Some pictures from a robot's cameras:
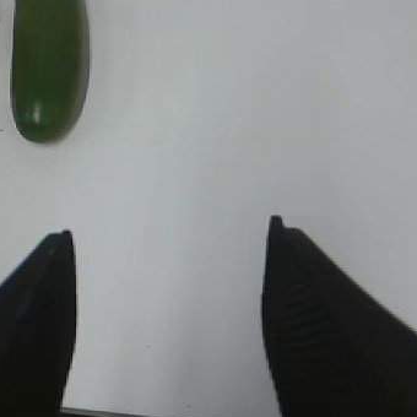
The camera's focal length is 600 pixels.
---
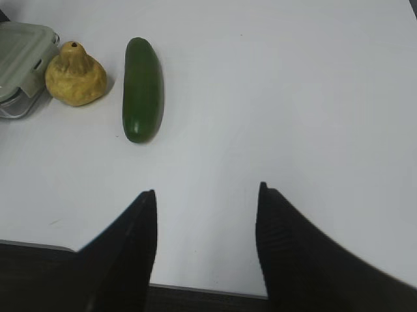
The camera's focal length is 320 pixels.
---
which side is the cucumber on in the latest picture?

left

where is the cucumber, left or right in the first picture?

left

